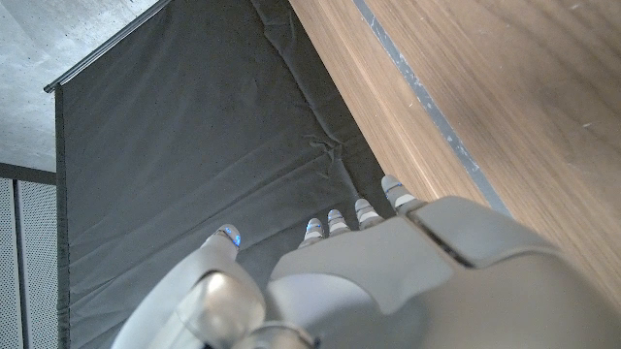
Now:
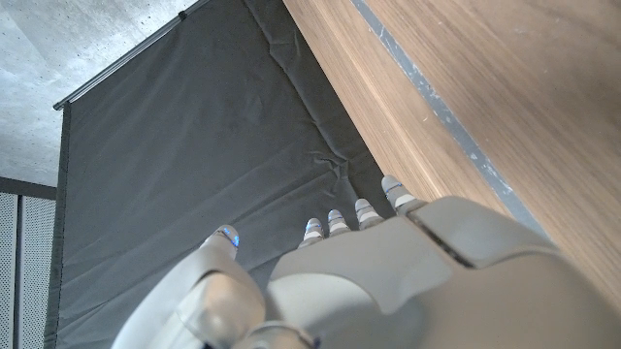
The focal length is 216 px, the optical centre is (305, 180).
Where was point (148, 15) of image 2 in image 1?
out of view
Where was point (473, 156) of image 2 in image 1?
[449, 138]
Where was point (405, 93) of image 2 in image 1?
[393, 80]
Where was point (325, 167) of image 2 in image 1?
[320, 149]
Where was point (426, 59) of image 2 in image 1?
[411, 50]
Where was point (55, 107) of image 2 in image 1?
[46, 89]
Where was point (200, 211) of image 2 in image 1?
[200, 193]
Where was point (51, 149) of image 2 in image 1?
[44, 133]
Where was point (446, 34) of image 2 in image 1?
[427, 28]
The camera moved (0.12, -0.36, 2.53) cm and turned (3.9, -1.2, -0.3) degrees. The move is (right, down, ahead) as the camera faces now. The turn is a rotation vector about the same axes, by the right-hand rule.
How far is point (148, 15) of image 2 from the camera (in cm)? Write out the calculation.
In image 1: out of view, so can't triangulate
Depth by eye ≈ 80.3 cm
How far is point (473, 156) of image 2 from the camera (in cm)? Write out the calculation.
In image 1: (449, 138)
Lens distortion: small
With the camera's turn undone = (449, 138) rotated by (-3.9, 1.2, 0.3) degrees = (454, 153)
Parallax in x = 454 - 473 = -19 px
Pixels from centre = 454 - 305 = 149 px
Depth = (focal length × move right - pixels from centre × move ahead) / parallax = (216 × 0.12 - 149 × 2.53) / (-19) = (25.92 - 376.97) / (-19) = -351.05 / (-19) = 18.5 cm
